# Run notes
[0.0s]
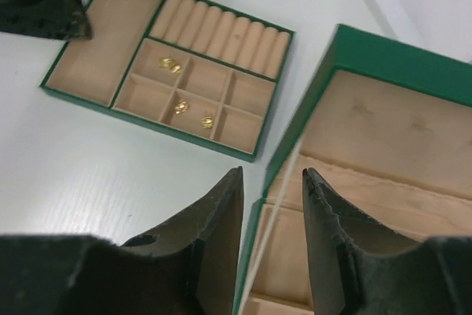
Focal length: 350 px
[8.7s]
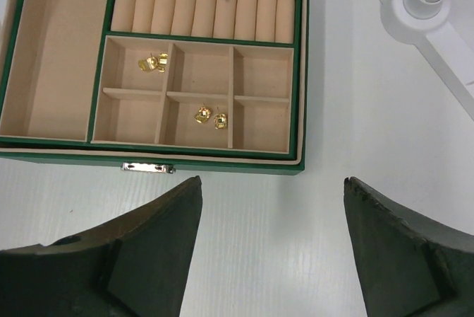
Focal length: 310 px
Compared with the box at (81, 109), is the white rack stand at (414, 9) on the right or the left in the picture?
Right

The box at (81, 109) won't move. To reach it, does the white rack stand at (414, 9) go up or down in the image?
Down

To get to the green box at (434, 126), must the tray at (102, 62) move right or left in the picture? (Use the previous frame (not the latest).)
Right

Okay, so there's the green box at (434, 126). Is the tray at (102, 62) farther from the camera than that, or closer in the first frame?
Farther

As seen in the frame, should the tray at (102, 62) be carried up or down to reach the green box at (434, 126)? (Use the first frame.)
Down

